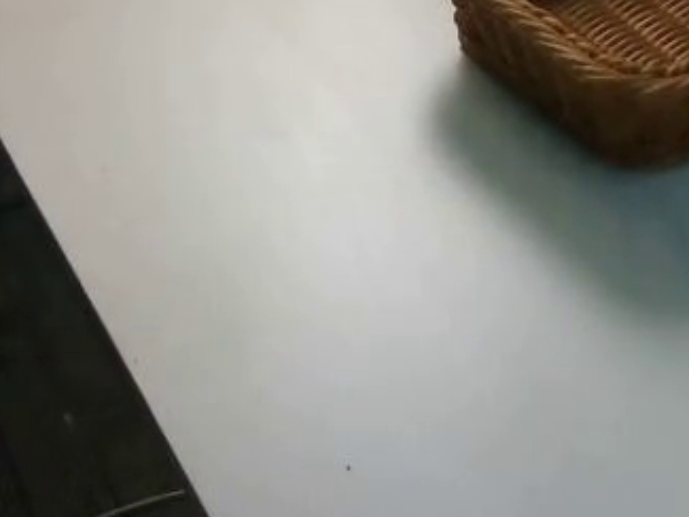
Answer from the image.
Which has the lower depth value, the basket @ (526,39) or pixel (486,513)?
Pixel (486,513) is closer to the camera.
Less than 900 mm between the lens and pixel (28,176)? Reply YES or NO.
YES
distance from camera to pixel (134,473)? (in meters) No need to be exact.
Its depth is about 1.53 m.
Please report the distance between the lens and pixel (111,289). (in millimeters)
I'd estimate 563 mm.
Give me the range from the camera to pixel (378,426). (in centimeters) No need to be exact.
Roughly 50 cm.
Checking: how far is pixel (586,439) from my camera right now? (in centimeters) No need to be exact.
49 cm or so.
